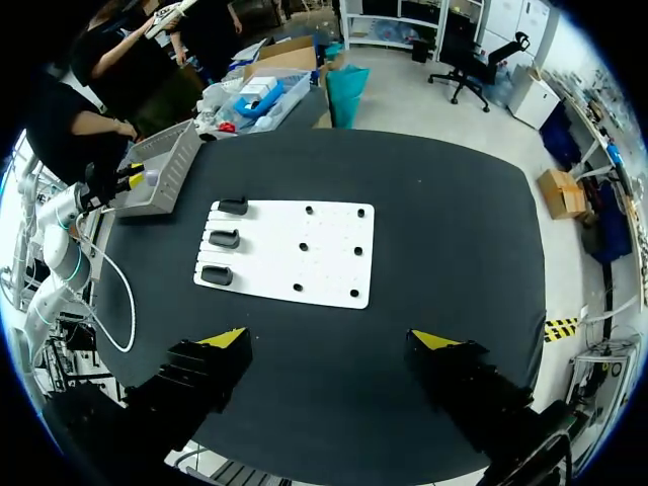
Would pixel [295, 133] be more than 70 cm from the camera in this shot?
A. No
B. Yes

A

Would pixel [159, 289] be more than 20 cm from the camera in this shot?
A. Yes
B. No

A

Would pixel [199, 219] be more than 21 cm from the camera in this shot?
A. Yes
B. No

A

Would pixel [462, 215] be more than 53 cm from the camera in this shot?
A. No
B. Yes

A

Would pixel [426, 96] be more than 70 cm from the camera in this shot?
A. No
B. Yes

B

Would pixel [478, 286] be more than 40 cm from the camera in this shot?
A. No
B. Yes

A

